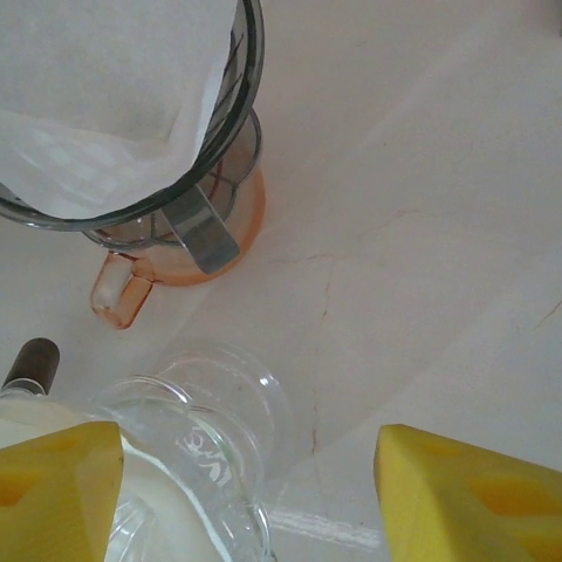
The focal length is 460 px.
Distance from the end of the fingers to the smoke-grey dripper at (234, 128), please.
Close to 8.3 centimetres.
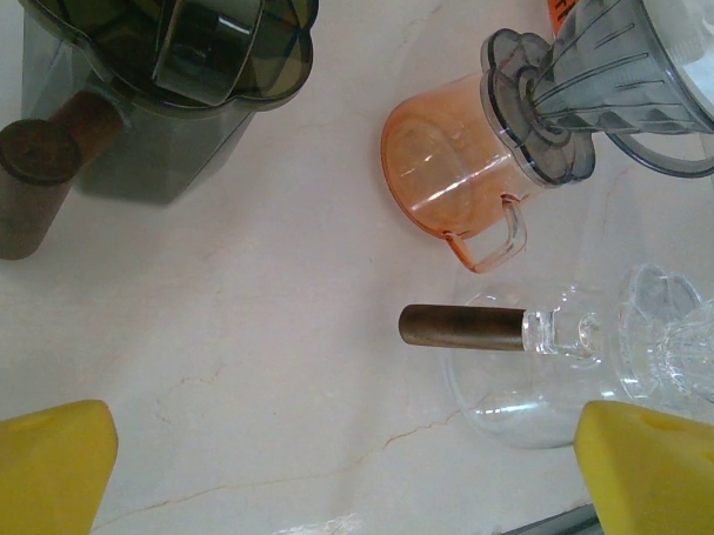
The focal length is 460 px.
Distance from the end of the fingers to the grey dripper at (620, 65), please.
Close to 18.6 centimetres.
